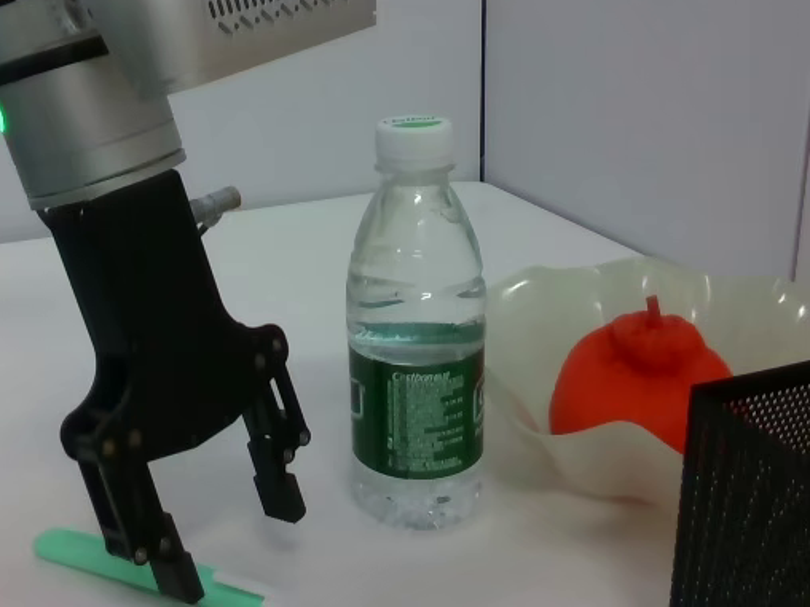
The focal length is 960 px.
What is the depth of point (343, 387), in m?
0.557
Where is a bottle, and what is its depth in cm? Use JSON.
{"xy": [415, 322], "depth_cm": 39.3}
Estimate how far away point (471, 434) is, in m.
0.413
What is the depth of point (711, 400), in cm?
30.3
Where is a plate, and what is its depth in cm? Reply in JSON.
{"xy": [587, 305], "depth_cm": 55.6}
